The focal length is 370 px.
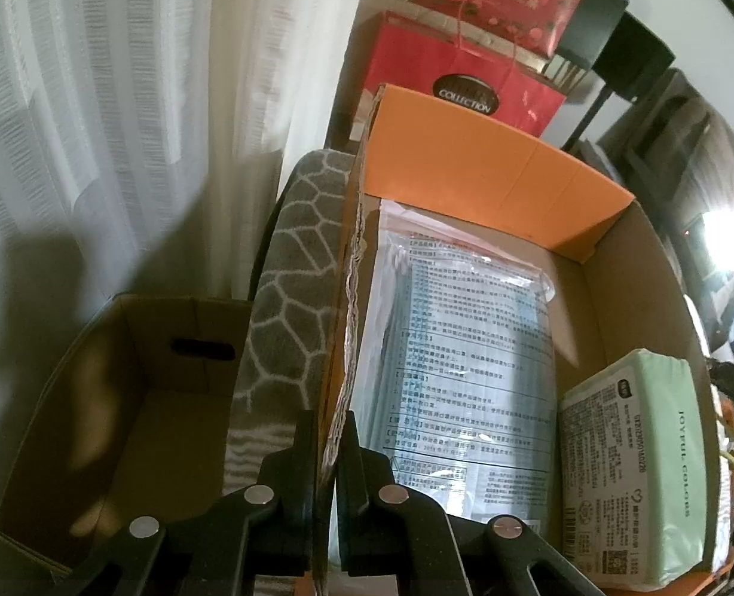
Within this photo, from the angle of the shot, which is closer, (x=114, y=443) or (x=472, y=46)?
(x=114, y=443)

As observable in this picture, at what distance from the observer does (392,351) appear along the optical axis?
0.20 m

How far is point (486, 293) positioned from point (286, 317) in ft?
0.41

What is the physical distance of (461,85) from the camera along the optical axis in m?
0.50

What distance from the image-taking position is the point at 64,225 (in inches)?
8.31

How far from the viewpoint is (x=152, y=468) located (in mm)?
352

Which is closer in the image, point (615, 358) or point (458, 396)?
point (458, 396)

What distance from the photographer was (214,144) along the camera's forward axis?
0.908ft

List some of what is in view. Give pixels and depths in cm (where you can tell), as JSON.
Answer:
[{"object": "orange cardboard fruit box", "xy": [495, 183], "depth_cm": 25.7}, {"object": "white curtain", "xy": [29, 124]}, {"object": "pale green tissue pack", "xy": [645, 470]}, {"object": "plain brown carton", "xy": [137, 422], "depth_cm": 37.7}]

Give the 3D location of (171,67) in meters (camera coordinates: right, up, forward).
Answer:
(-0.122, 0.157, 0.184)

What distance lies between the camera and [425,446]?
0.552 ft

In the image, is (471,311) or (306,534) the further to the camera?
(471,311)

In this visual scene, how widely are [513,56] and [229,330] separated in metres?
0.64

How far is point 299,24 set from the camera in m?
0.19

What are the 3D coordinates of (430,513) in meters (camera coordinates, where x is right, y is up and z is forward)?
(0.015, -0.046, 0.069)

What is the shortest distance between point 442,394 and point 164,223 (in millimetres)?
286

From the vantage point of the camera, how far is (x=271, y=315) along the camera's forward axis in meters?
0.20

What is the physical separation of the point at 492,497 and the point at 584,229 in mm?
237
